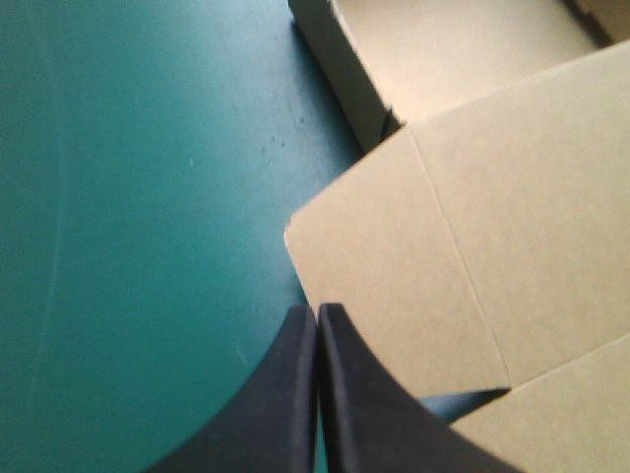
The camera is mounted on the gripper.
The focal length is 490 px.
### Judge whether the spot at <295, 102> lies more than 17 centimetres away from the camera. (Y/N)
Y.

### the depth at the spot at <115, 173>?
Around 36.9 centimetres.

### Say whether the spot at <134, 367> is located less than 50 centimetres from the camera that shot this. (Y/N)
Y.

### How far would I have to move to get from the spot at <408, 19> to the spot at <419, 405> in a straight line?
Best guess: 39.8 centimetres.

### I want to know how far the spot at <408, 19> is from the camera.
About 41.6 centimetres from the camera.

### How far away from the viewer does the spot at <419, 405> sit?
It's 7.5 centimetres away.

